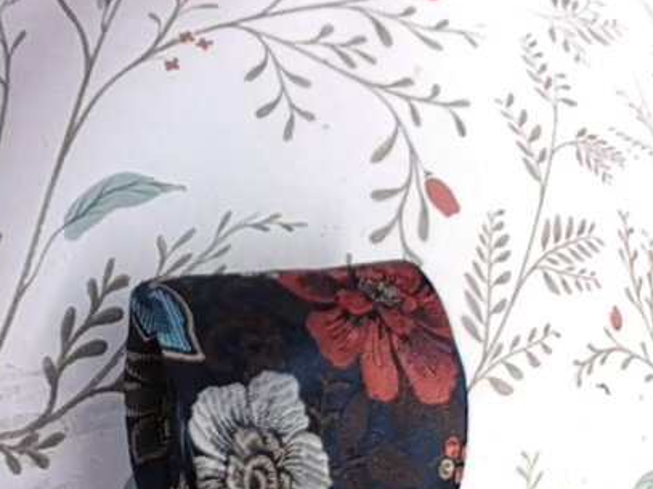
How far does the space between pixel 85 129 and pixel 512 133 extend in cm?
11.3

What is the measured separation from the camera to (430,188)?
0.134m

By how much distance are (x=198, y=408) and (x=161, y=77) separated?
0.092 metres

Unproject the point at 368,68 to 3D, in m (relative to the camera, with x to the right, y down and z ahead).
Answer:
(0.012, -0.048, 0.142)

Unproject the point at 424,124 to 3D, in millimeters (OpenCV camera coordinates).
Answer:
(26, -32, 140)

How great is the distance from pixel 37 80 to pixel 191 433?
102mm

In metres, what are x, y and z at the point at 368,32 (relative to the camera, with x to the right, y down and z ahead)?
(0.012, -0.060, 0.147)

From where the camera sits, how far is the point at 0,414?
0.091 metres

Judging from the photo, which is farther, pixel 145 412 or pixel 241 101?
pixel 241 101

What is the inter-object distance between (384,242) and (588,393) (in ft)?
0.217

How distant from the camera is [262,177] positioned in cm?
12.3

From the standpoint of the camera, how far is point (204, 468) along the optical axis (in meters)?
0.059

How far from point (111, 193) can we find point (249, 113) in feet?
0.125

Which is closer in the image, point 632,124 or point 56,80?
point 56,80

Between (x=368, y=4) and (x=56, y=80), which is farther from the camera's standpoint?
(x=368, y=4)

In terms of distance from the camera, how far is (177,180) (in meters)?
0.118

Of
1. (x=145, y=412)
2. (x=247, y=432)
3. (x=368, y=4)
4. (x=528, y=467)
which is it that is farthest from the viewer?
(x=368, y=4)

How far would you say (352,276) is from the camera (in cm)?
8.7

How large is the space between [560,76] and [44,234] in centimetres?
15.8

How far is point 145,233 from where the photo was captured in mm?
112

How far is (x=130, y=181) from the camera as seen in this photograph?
0.115m

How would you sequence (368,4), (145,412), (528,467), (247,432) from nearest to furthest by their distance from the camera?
(247,432) < (145,412) < (528,467) < (368,4)

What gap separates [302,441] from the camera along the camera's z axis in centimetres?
6.7
